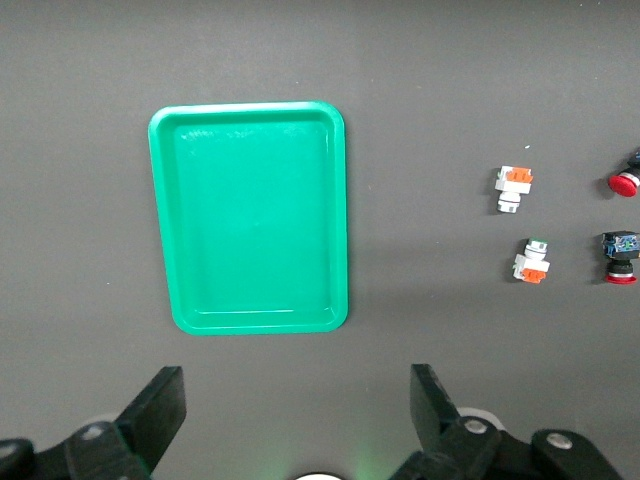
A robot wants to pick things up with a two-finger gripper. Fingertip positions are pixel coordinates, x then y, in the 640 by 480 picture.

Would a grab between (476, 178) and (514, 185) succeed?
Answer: No

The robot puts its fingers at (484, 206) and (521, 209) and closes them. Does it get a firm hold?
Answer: Yes

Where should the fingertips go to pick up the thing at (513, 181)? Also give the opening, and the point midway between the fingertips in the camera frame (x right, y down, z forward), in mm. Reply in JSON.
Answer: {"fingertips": [[479, 187], [536, 191]], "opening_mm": 85, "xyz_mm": [267, -79, 557]}

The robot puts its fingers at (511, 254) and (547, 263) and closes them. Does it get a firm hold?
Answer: Yes

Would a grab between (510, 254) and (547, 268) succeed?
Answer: Yes

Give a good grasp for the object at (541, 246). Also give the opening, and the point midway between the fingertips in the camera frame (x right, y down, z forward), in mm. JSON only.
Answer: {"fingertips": [[518, 285], [542, 231]], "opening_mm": 89, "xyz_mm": [314, 23, 583]}

